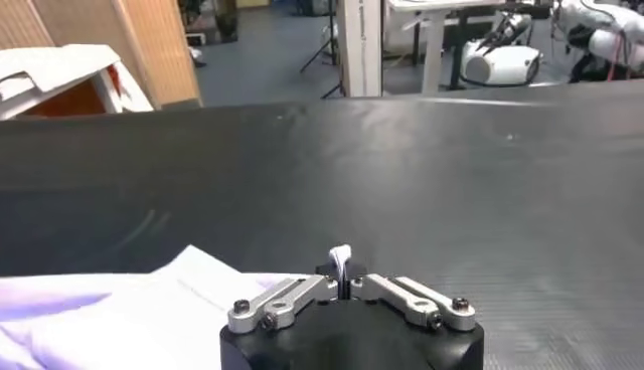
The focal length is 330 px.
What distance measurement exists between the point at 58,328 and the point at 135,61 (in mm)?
2151

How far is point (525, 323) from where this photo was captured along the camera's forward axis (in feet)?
0.652

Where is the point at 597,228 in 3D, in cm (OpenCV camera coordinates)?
(21.1, 2.9, 25.4)

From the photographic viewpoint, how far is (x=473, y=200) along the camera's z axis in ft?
0.952

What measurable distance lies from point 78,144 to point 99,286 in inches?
12.11

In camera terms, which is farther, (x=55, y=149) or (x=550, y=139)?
(x=55, y=149)

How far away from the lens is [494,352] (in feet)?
0.612

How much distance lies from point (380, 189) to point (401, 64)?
3.102 metres

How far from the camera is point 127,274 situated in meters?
0.255

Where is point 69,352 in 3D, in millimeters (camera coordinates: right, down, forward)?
(-152, 96, 196)

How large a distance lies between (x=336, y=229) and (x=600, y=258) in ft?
0.625

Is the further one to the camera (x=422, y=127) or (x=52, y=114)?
(x=52, y=114)

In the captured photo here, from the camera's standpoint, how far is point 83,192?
13.83 inches

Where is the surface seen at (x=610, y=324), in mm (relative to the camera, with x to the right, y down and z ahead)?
(169, 79, 194)

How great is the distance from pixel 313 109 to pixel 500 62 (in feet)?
7.890

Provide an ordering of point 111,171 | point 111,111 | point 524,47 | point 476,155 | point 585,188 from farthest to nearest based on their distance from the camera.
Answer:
point 524,47 → point 111,111 → point 111,171 → point 476,155 → point 585,188

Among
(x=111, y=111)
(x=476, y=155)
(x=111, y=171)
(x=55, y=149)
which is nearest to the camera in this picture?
(x=476, y=155)

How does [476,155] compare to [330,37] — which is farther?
[330,37]

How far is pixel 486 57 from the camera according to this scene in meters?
2.355

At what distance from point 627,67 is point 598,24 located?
15.66 inches

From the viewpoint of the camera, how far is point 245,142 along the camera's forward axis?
40.9 cm

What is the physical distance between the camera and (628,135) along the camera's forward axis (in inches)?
13.83

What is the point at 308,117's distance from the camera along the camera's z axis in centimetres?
44.9
